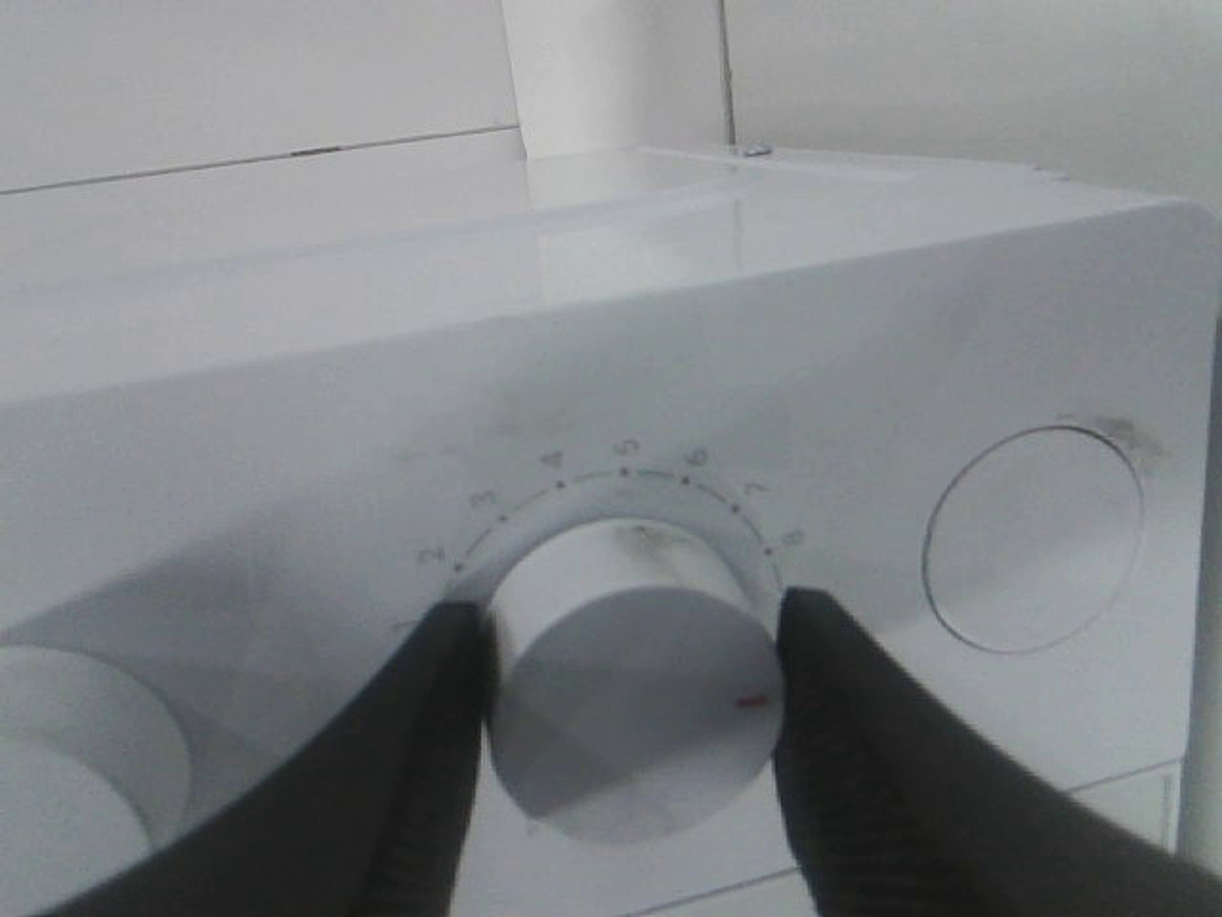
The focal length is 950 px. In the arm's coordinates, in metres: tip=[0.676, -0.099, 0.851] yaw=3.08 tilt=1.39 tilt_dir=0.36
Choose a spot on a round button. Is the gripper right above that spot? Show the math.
Round button: pixel (1033, 535)
Where the gripper would land: (613, 671)
Gap right in the picture ≈ -0.009 m, ignoring height (the point only appears right of the landing spot because of the viewpoint)
Gap up in the picture ≈ 0.001 m
Picture right, in the arm's axes = (cos(yaw), sin(yaw)) = (cos(3.08), sin(3.08)) = (-0.998, 0.062)
Picture up, in the arm's axes = (-sin(yaw), cos(yaw)) = (-0.062, -0.998)
Move = gap right × picture right + gap up × picture up = -0.009 × (-0.998, 0.062) + 0.001 × (-0.062, -0.998) = (0.009, -0.002) m
Goal = tip + move = (0.676, -0.099) + (0.009, -0.002) = (0.685, -0.101) m
Distance to move = √(0.009² + (-0.002)²) = 0.009 m
Lined up (within 0.02 m)? 0.009 < 0.02, so yes
